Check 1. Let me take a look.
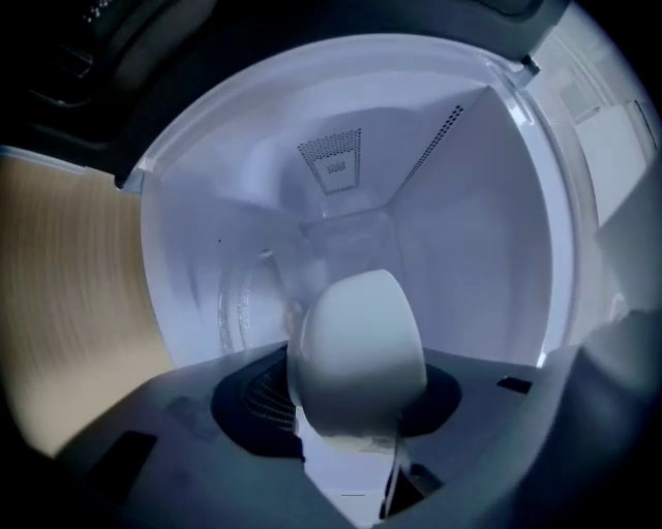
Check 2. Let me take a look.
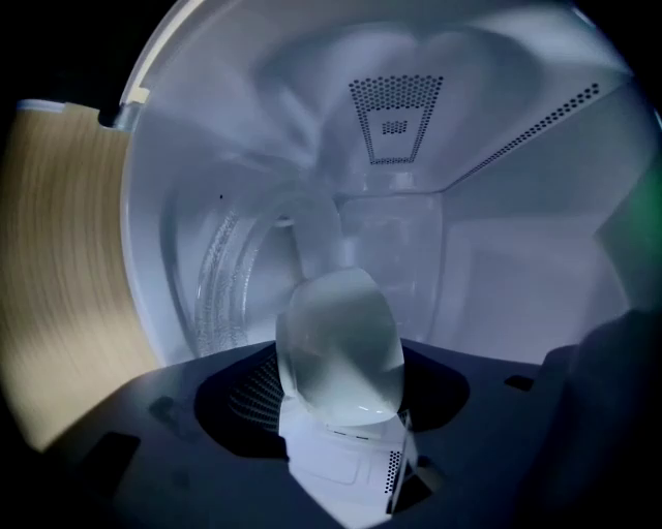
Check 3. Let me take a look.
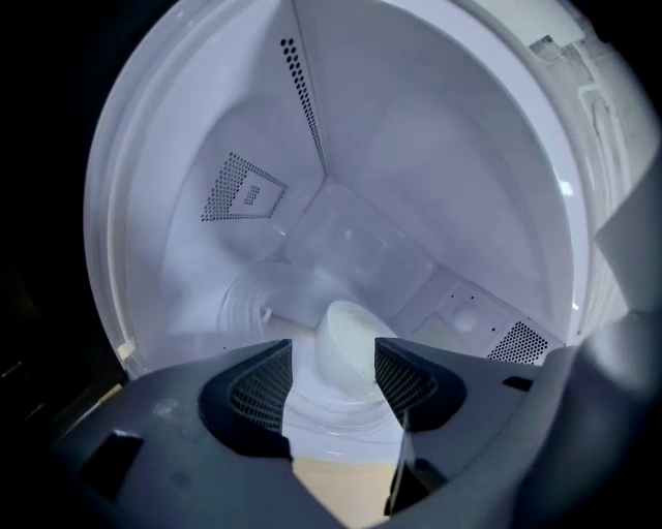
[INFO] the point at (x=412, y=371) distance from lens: 5.5 cm
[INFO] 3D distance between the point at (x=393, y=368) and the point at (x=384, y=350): 1.1 cm
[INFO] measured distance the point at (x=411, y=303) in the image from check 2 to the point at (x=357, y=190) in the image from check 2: 22.5 cm
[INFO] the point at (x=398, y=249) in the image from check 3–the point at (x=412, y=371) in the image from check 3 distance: 27.4 cm
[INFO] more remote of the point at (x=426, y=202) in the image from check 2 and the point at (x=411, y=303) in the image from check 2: the point at (x=411, y=303) in the image from check 2
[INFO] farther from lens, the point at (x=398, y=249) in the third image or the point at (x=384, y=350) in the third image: the point at (x=398, y=249) in the third image
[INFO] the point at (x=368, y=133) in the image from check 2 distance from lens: 11.4 cm
